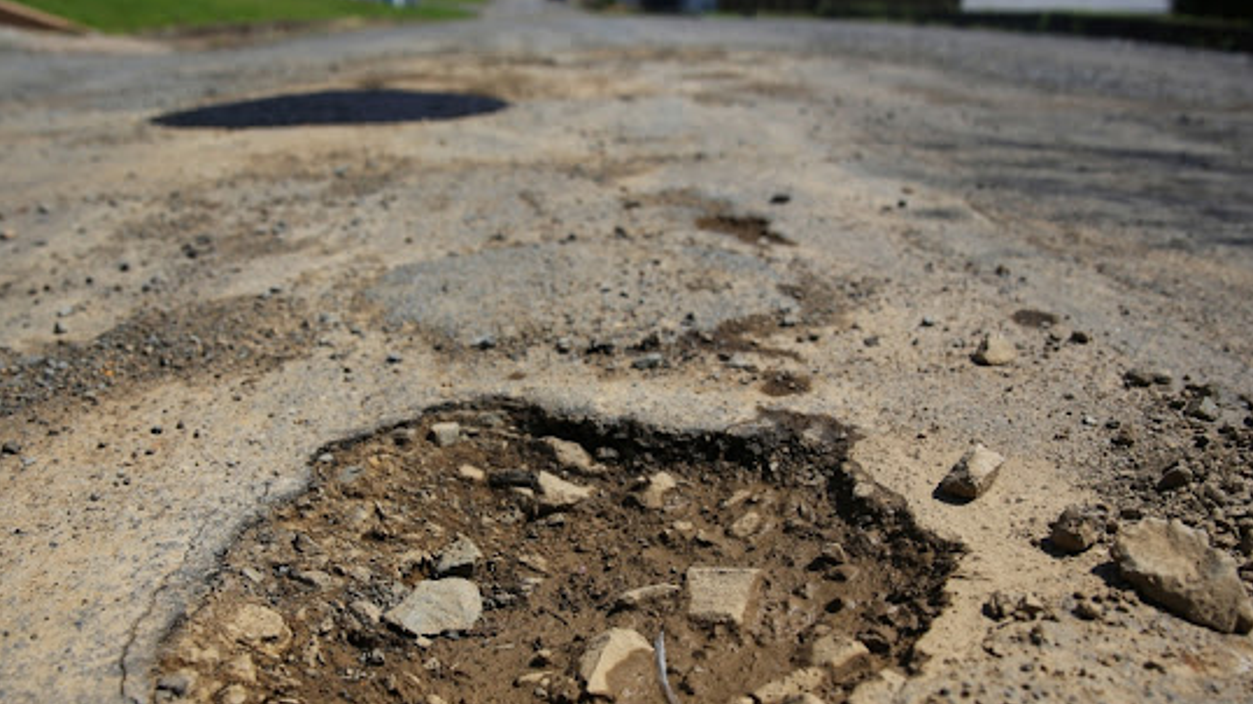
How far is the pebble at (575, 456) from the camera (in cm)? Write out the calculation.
Edges: (539, 439), (603, 471)
True size ≈ 21.1 cm
Size in the image = √((603 − 539)² + (471 − 439)²) = 72 px
Focal length ≈ 1000 px
Distance = focal length × true size / size in the image = 1000 × 21.1 / 72 = 293.1 cm
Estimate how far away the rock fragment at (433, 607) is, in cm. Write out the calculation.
Edges: (384, 617), (483, 606)
True size ≈ 24.3 cm
Size in the image = √((483 − 384)² + (617 − 606)²) = 100 px
Distance = focal length × true size / size in the image = 1000 × 24.3 / 100 = 243.0 cm
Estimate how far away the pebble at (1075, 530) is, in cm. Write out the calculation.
Edges: (1048, 528), (1105, 528)
True size ≈ 12.9 cm
Size in the image = 1105 − 1048 = 57 px
Distance = focal length × true size / size in the image = 1000 × 12.9 / 57 = 226.3 cm
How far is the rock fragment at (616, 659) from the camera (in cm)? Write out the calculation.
Edges: (636, 630), (585, 692)
True size ≈ 17.7 cm
Size in the image = √((636 − 585)² + (692 − 630)²) = 80 px
Distance = focal length × true size / size in the image = 1000 × 17.7 / 80 = 221.2 cm
